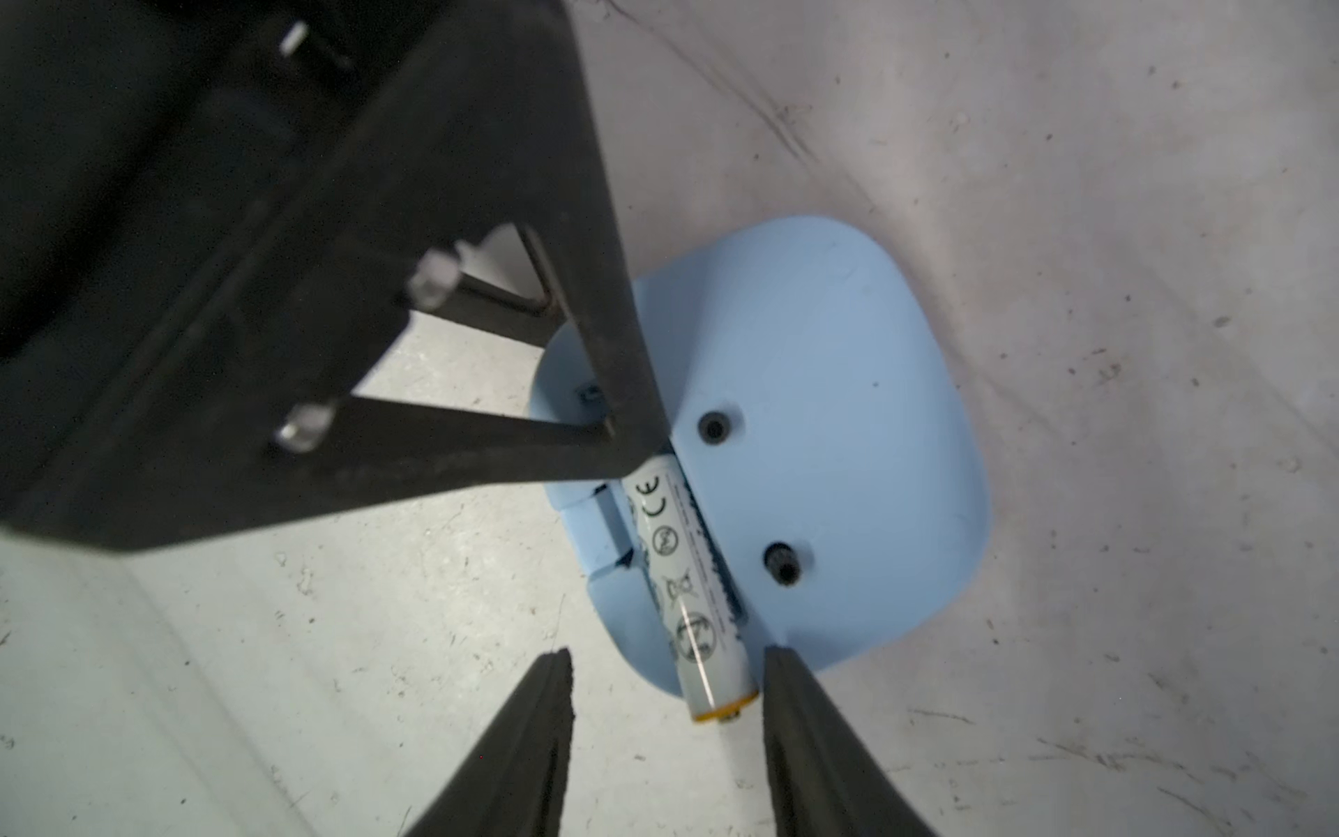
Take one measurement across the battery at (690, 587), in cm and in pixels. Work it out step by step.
Real span ≈ 1.4 cm
Edge pixels: (654, 598), (721, 578)
Span in pixels = √((721 - 654)² + (598 - 578)²) = 70 px
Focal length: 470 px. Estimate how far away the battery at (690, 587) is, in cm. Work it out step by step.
Distance from the camera = focal length · real span / span in pixels = 470 · 1.4 / 70 = 9.4 cm
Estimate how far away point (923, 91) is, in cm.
13.5
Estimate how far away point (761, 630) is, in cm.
10.0
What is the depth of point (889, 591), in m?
0.10
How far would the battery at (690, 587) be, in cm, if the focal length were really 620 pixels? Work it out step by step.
Distance from the camera = focal length · real span / span in pixels = 620 · 1.4 / 70 = 12.4 cm
